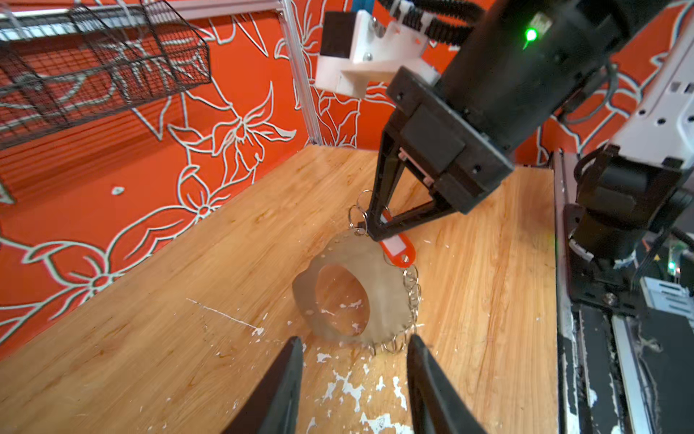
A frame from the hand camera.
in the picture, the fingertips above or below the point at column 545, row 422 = above
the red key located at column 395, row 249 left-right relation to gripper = right
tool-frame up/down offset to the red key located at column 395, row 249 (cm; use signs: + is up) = -2.2
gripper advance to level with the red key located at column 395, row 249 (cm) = 9.2
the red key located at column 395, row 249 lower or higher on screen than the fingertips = higher
